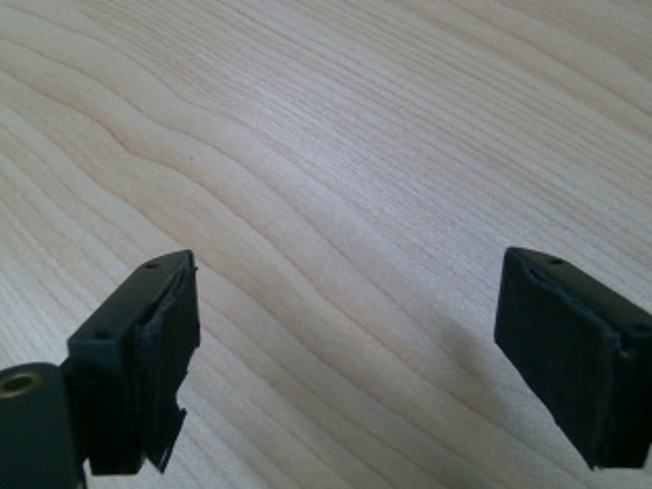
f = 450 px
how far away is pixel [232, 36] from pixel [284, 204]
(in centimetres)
7.9
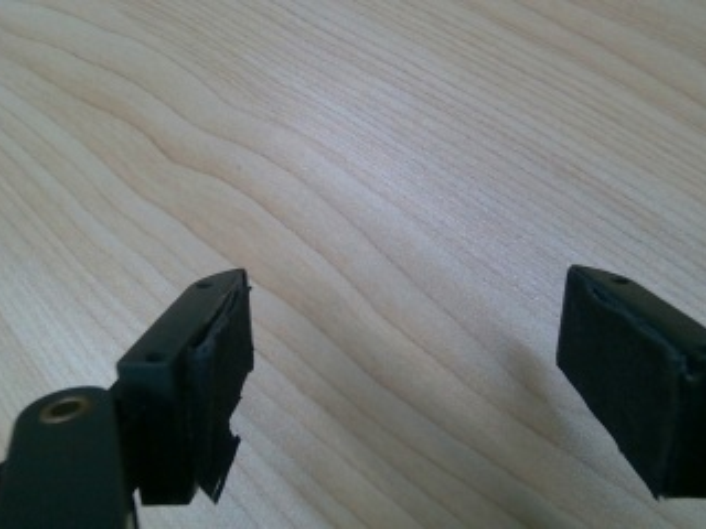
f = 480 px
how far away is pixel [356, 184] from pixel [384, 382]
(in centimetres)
6.0
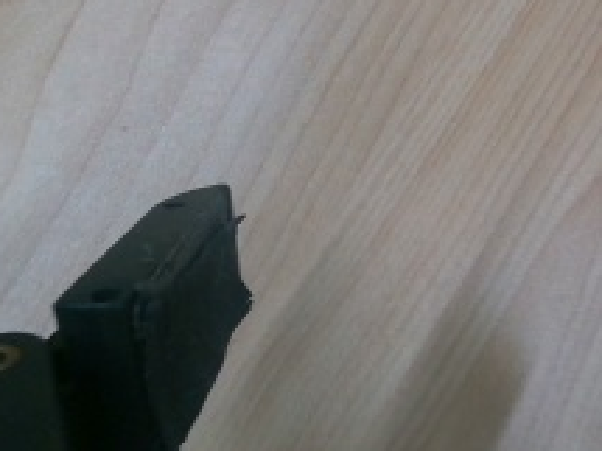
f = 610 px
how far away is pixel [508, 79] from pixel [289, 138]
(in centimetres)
5.6
